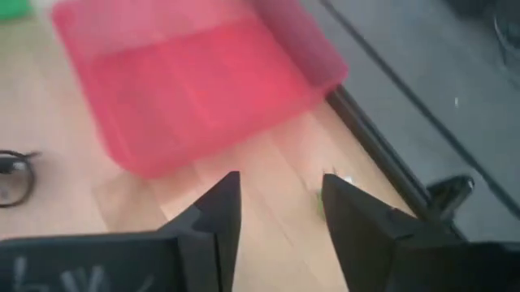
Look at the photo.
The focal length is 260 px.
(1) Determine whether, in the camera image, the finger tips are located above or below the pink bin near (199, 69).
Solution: below
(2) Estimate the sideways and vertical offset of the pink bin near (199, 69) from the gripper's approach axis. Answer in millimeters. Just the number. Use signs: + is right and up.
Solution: (-87, 27)
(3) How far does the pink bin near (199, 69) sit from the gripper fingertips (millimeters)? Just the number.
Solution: 264
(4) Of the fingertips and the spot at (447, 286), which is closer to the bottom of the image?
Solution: the spot at (447, 286)
